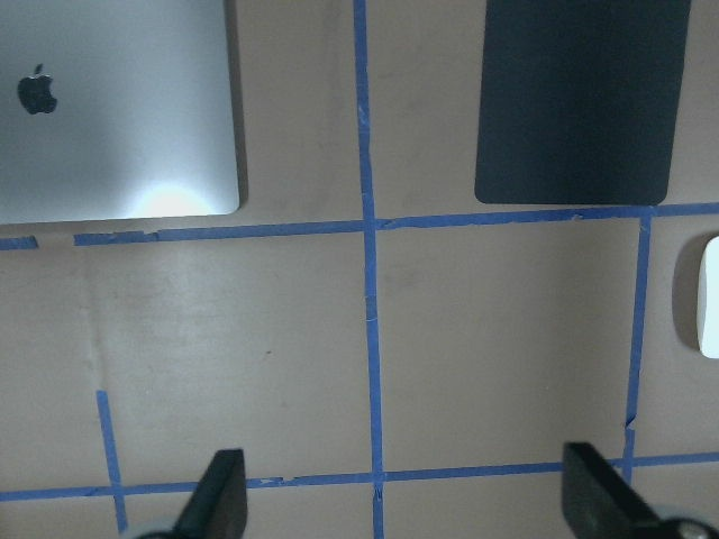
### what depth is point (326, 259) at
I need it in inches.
About 17.6 inches.

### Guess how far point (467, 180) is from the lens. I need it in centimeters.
About 43.6 centimeters.

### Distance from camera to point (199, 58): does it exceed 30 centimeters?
Yes.

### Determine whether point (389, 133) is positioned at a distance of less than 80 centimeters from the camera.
Yes.

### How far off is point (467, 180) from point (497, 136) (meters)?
About 0.042 meters.

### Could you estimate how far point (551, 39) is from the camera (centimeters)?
About 41.4 centimeters.

